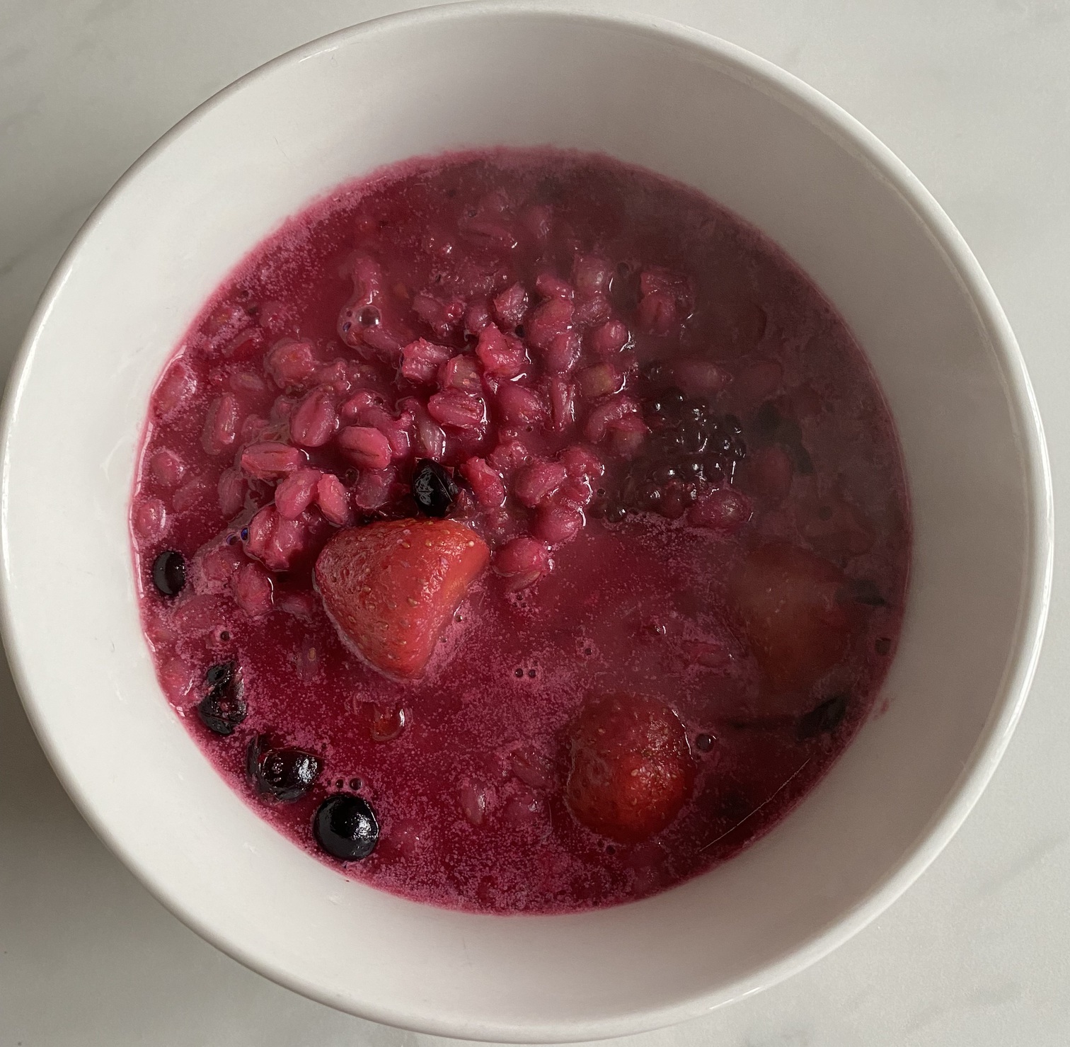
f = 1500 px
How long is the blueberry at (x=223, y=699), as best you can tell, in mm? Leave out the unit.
11
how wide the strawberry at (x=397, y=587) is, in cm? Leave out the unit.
2.5
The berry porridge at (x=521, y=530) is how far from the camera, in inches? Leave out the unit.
9.3
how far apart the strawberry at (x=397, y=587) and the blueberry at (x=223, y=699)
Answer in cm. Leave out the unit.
3.5
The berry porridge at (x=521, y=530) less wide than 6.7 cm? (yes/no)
no
